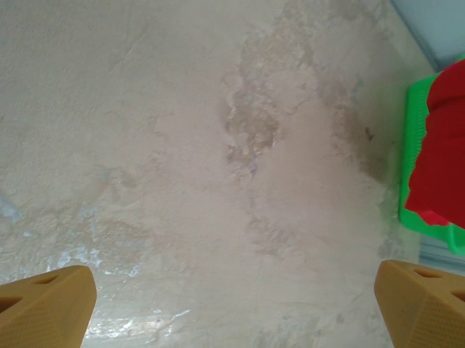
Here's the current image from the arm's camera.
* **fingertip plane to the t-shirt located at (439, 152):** 24.2 centimeters
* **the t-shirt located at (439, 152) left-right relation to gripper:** Right
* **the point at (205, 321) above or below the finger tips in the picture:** Below
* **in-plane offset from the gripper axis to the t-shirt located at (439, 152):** Right: 24.7 centimeters and down: 5.3 centimeters
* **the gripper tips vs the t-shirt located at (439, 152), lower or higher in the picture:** Lower
